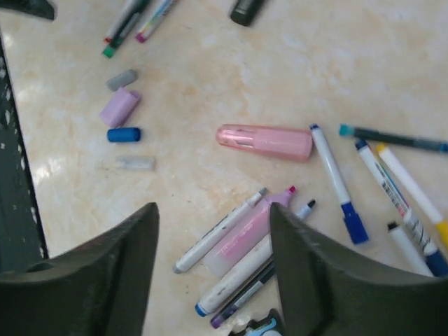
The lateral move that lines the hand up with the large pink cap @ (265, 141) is four centimetres right.
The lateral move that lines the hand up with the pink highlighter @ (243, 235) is two centimetres right.
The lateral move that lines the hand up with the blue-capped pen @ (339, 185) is ten centimetres right.
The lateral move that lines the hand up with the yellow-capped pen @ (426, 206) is sixteen centimetres right.
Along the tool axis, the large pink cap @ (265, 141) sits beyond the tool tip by eleven centimetres.
